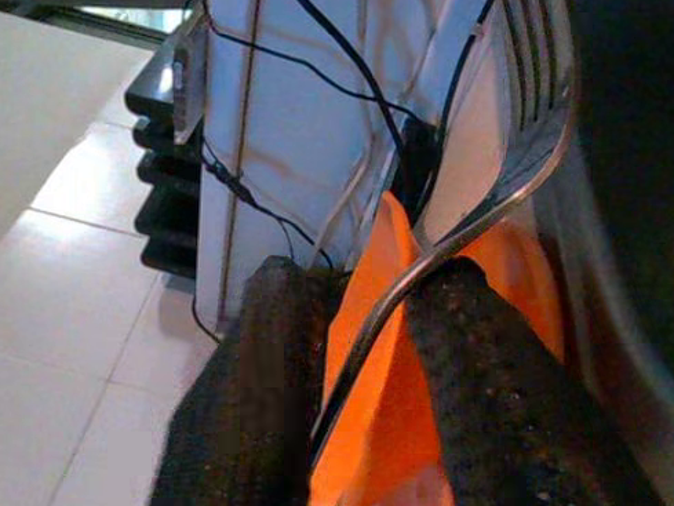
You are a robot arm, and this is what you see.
Figure out whether the spot at pixel (18,284) or the metal fork at (523,110) is nearer the camera.
The metal fork at (523,110) is closer.
Figure out whether the spot at pixel (483,338) or the spot at pixel (528,228) is nearer the camera.
The spot at pixel (483,338) is closer.
Figure out whether the spot at pixel (563,319) or the spot at pixel (50,476) is nearer the camera.
The spot at pixel (563,319) is closer.
